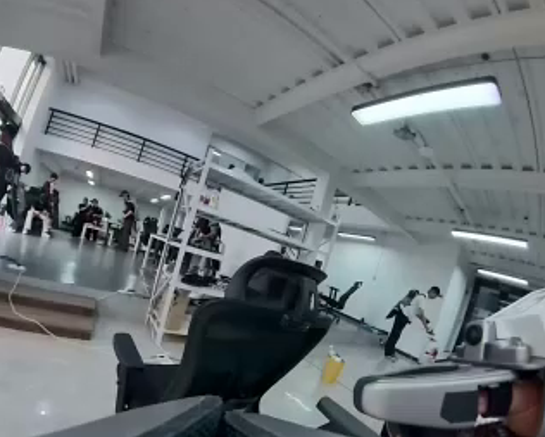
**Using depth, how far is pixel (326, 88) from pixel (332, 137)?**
Approximately 127.2 cm.

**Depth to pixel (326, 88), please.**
Approximately 235.7 cm.

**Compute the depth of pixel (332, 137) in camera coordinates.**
Approximately 359.2 cm.

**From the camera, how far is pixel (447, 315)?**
Approximately 476.1 cm.

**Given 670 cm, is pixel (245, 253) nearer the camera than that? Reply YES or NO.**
YES.

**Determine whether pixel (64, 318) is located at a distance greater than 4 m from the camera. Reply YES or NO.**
NO.

